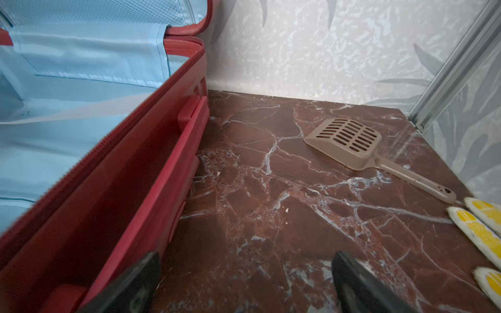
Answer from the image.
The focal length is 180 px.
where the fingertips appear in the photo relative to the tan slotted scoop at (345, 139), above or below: Below.
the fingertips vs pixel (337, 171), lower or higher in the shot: Lower.
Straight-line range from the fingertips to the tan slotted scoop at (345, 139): 245 millimetres.
